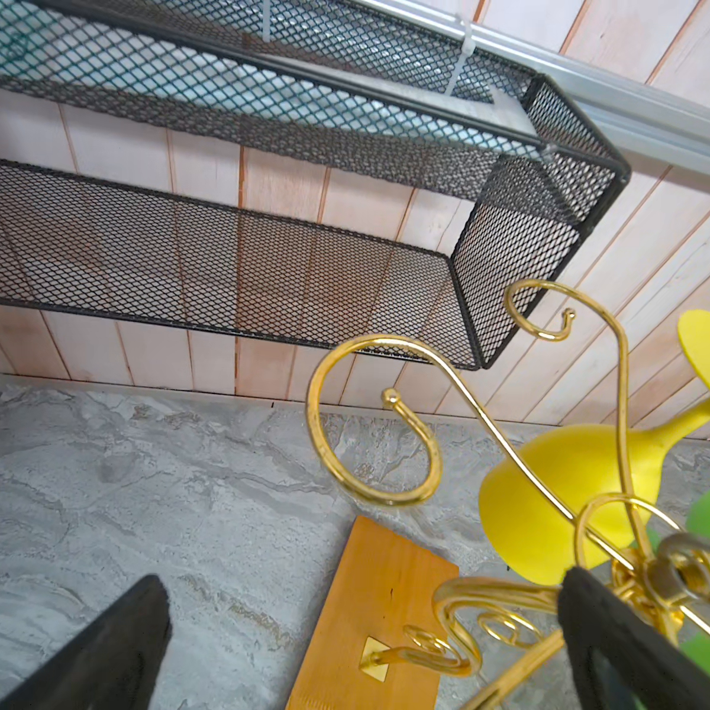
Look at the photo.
As seen in the frame, on which horizontal side of the rack @ x=320, y=82 are the fingertips?
Right.

In the direction the gripper is pointing, would moving 0.043 metres take the fingertips beyond the rack @ x=320, y=82? Return a boolean.
False

Should the gripper go down or up in the frame to narrow its gap to the rack @ x=320, y=82?
Up.

